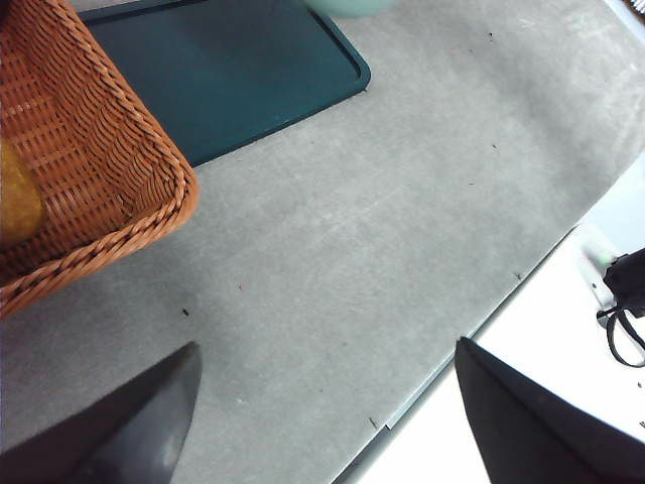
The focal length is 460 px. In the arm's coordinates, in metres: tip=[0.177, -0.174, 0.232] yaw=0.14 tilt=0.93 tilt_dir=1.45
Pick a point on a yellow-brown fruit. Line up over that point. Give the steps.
Yellow-brown fruit: pixel (15, 206)
Going straight down, the gripper lands at: (223, 445)
Error right in the picture: about -0.138 m
Error up in the picture: about 0.112 m
Picture right, in the arm's axes = (cos(yaw), sin(yaw)) = (cos(0.14), sin(0.14)) = (0.990, 0.140)
Picture up, in the arm's axes = (-sin(yaw), cos(yaw)) = (-0.140, 0.990)
Move = error right * picture right + error up * picture up = -0.138 * (0.990, 0.140) + 0.112 * (-0.140, 0.990) = (-0.152, 0.092) m
Goal = tip + move = (0.177, -0.174) + (-0.152, 0.092) = (0.025, -0.082) m
Distance to move = sqrt((-0.152)^2 + 0.092^2) = 0.178 m
Lined up before moving (within 0.02 m)? 0.178 >= 0.02, so no
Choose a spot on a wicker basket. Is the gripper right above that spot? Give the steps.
Wicker basket: pixel (90, 152)
Going straight down, the gripper lands at: (223, 445)
Error right in the picture: about -0.120 m
Error up in the picture: about 0.186 m
Picture right, in the arm's axes = (cos(yaw), sin(yaw)) = (cos(0.14), sin(0.14)) = (0.990, 0.140)
Picture up, in the arm's axes = (-sin(yaw), cos(yaw)) = (-0.140, 0.990)
Move = error right * picture right + error up * picture up = -0.120 * (0.990, 0.140) + 0.186 * (-0.140, 0.990) = (-0.145, 0.167) m
Goal = tip + move = (0.177, -0.174) + (-0.145, 0.167) = (0.032, -0.007) m
Distance to move = sqrt((-0.145)^2 + 0.167^2) = 0.221 m
Lined up (within 0.02 m)? 0.221 >= 0.02, so no
